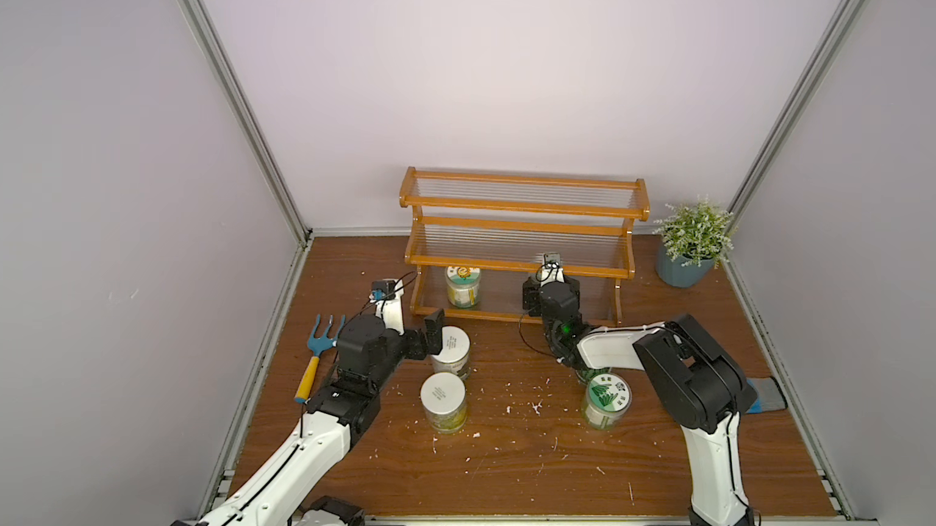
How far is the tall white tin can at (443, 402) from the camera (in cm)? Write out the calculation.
Actual size ≈ 12.0 cm
Endpoints: (443, 371), (443, 433)
Apparent size = 433 − 371 = 62 px
Focal length ≈ 440 px
Distance = focal length × actual size ÷ apparent size = 440 × 12.0 ÷ 62 = 85.2 cm
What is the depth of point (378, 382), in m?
0.659
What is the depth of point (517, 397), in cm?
92.7
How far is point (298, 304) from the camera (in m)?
1.103
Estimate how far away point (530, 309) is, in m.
0.937
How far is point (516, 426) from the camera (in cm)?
88.7
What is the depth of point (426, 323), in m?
0.744
